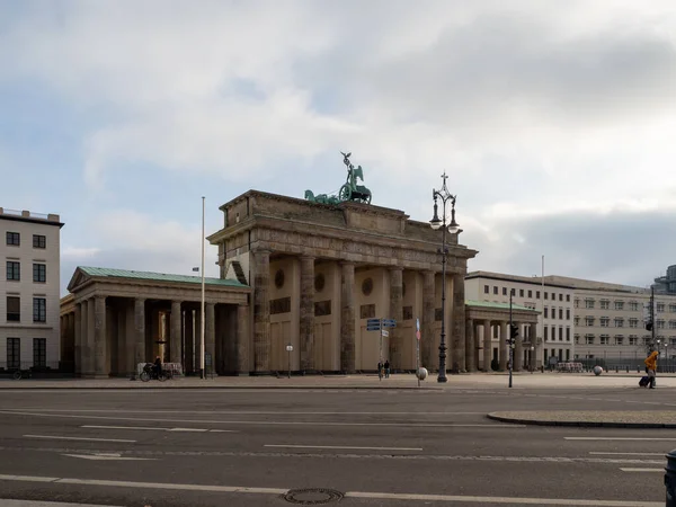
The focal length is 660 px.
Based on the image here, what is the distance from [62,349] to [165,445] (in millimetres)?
67924

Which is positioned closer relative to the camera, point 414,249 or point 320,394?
point 320,394

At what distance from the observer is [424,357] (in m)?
71.8

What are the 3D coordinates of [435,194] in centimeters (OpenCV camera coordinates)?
(667, -405, 4484)

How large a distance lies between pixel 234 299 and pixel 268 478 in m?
49.3

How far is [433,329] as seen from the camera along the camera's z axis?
72375 mm

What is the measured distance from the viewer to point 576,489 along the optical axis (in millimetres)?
9180

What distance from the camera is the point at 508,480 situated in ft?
32.0

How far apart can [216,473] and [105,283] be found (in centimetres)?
4578

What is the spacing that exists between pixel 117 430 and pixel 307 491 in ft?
29.0

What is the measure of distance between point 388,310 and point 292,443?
56.6 m

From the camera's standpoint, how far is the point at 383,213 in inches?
2731

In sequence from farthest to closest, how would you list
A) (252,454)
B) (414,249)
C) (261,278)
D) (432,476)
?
(414,249), (261,278), (252,454), (432,476)

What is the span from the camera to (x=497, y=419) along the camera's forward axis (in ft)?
60.2

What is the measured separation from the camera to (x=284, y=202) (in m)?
62.1

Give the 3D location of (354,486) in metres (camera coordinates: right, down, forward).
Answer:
(0.23, 3.33, 9.38)

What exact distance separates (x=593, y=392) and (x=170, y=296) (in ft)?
118

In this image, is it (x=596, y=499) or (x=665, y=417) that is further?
(x=665, y=417)

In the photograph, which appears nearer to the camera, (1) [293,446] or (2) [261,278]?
(1) [293,446]

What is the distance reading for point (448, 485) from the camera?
945cm

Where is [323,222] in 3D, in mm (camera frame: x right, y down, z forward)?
(-1390, -3059, 64688)

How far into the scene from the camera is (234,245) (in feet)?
210

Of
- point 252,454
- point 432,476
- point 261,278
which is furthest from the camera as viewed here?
point 261,278
